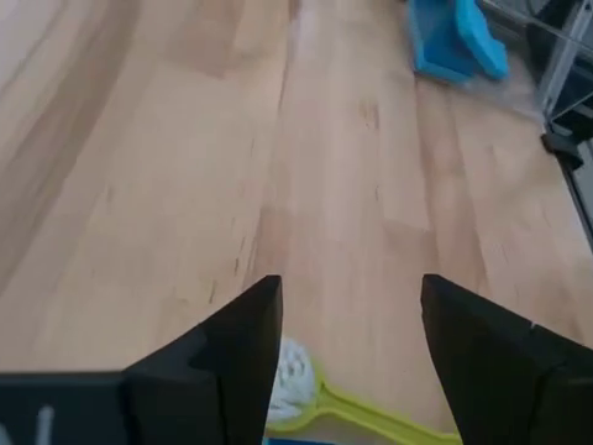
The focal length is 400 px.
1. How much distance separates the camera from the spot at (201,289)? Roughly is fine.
Close to 0.22 m.
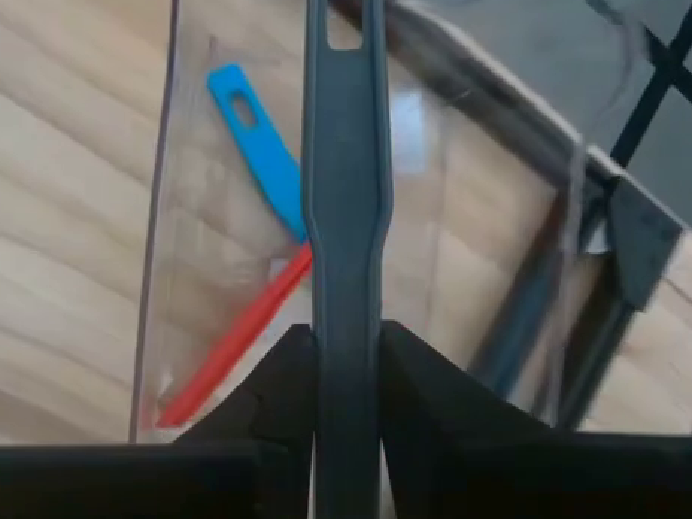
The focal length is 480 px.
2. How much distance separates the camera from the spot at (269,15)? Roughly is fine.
Close to 0.24 m.
